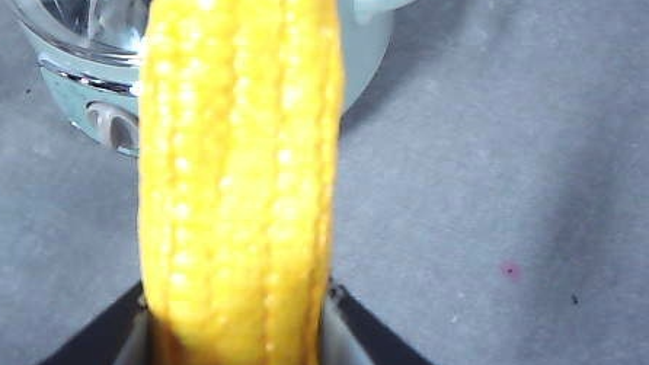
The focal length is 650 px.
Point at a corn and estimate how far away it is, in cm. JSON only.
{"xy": [240, 96], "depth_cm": 11.8}
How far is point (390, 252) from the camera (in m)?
0.412
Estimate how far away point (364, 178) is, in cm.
43.9
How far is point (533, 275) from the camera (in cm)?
39.1
